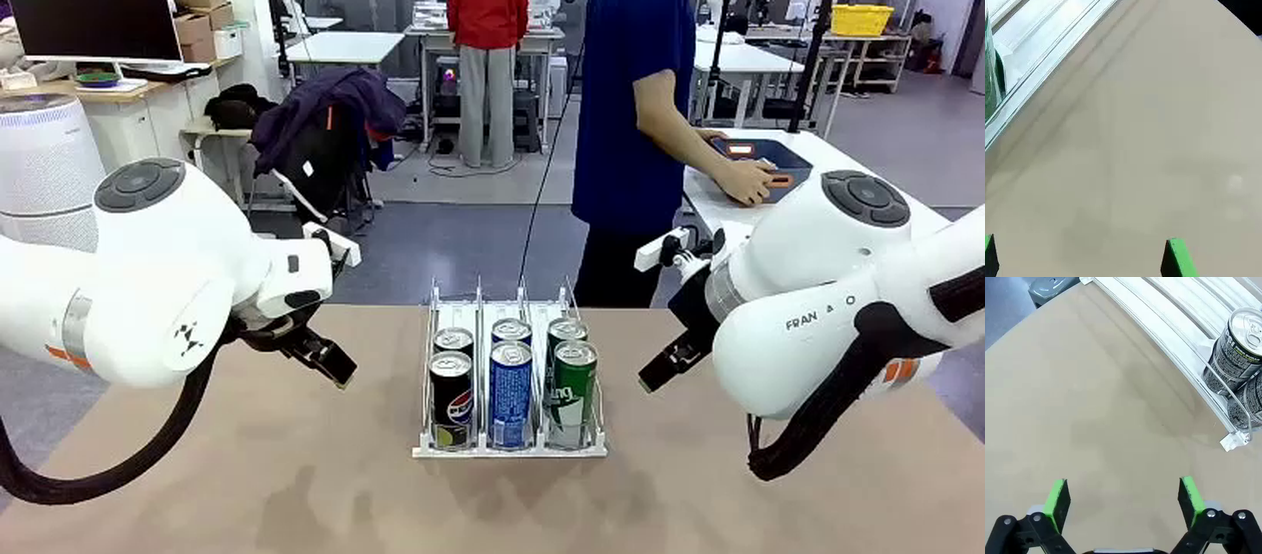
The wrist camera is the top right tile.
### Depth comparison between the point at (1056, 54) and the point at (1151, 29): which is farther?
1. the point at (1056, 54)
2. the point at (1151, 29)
2

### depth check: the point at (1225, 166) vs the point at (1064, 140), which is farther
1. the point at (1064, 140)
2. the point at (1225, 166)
2

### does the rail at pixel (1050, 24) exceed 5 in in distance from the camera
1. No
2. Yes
2

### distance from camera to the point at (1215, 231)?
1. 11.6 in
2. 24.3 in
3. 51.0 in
1

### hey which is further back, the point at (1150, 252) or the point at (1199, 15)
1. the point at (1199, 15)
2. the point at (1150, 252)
1

